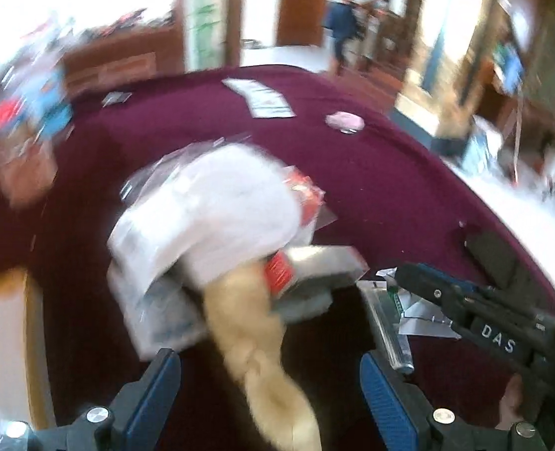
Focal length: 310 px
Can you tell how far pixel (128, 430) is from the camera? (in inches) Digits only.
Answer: 2.3
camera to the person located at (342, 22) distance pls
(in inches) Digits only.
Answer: 101.9
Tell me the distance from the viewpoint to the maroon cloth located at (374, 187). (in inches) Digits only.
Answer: 15.3
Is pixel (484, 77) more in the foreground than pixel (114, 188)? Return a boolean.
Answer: False
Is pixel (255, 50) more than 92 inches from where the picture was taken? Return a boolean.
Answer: True
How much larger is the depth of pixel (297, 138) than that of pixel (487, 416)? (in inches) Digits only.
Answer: 11.3
